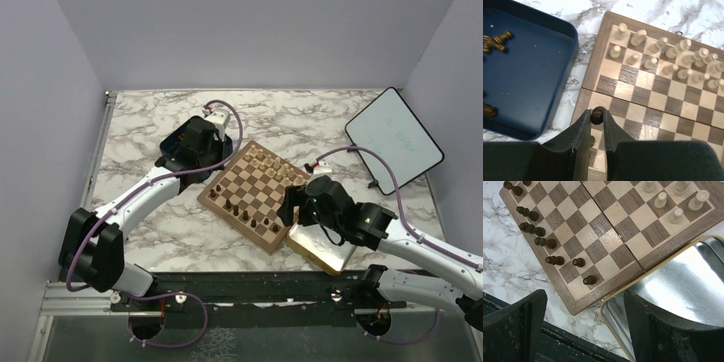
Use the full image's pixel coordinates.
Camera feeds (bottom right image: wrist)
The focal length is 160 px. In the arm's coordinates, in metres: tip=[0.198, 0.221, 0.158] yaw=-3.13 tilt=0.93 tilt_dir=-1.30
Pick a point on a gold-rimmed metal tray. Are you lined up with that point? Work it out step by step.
Gold-rimmed metal tray: at (689, 283)
Spot straight below the gripper: (611, 285)
Error right in the image ≈ 0.115 m
Error up in the image ≈ 0.003 m
Image right, in the arm's axes = (cos(yaw), sin(yaw)) = (cos(-3.13), sin(-3.13)) = (-1.000, -0.012)
Image up, in the arm's axes = (-sin(yaw), cos(yaw)) = (0.012, -1.000)
Move = error right × image right + error up × image up = 0.115 × (-1.000, -0.012) + 0.003 × (0.012, -1.000) = (-0.115, -0.004) m
New position = tip + move = (0.198, 0.221) + (-0.115, -0.004) = (0.083, 0.217) m
Distance to move = √((-0.115)² + (-0.004)²) = 0.115 m
Lined up (within 0.02 m)? 0.115 ≥ 0.02, so no
